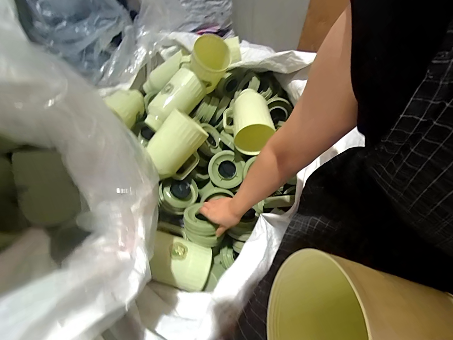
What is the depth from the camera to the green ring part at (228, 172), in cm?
80.6
